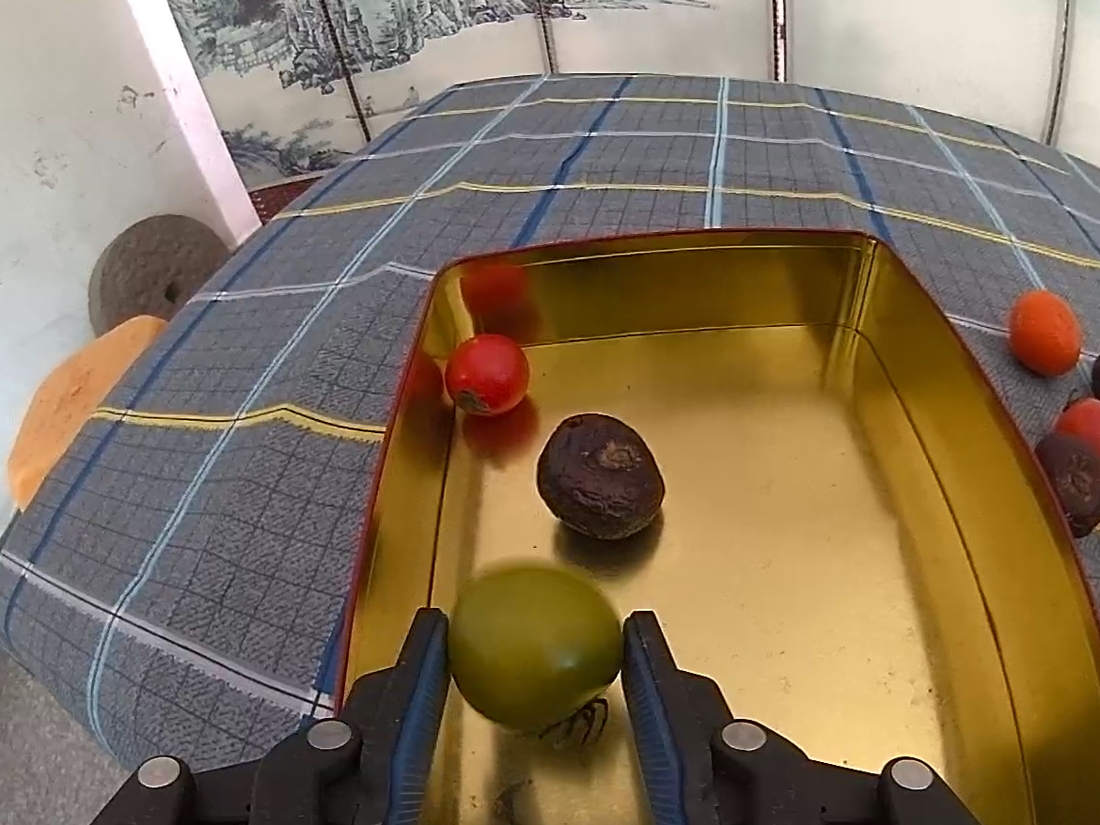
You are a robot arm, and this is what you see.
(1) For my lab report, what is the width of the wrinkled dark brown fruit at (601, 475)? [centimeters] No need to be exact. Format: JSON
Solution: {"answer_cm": 4}
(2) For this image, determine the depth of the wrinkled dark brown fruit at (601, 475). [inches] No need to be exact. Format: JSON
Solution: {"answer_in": 6}
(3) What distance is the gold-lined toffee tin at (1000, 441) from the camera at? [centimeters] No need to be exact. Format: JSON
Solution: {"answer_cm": 13}
